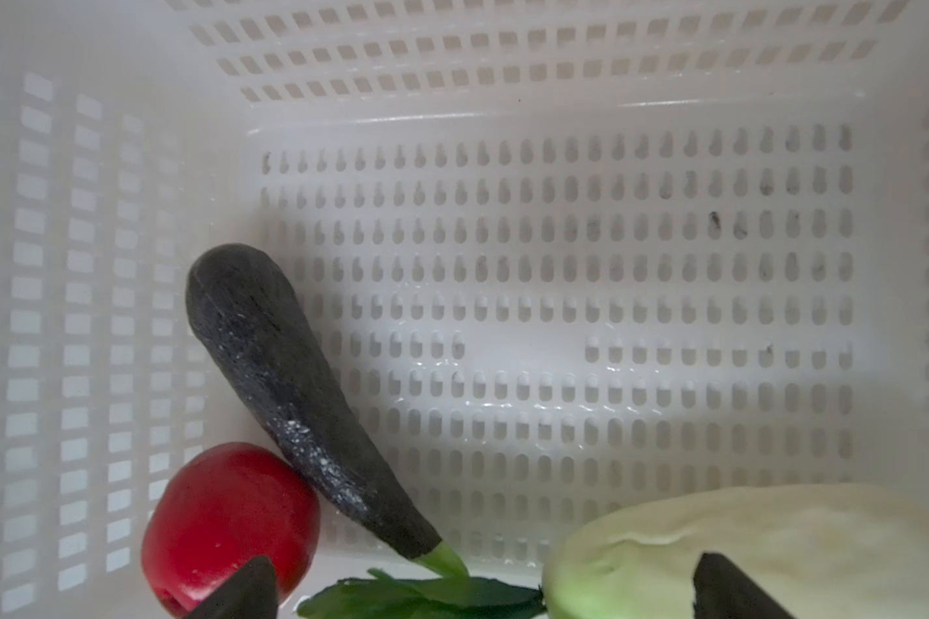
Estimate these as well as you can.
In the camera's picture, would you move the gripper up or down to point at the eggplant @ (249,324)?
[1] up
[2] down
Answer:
[1]
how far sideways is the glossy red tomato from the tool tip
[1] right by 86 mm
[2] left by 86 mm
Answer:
[2]
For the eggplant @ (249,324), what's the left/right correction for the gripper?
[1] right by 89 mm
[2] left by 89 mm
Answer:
[2]
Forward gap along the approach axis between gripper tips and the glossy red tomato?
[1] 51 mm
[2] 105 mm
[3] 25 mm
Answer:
[1]
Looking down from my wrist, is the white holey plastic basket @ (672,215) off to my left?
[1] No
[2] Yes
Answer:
[1]
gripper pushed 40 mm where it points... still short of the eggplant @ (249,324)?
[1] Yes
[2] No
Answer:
[1]
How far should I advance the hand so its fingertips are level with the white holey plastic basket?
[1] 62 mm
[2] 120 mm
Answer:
[2]
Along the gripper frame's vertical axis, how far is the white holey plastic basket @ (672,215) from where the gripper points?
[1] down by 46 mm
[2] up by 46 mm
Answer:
[2]
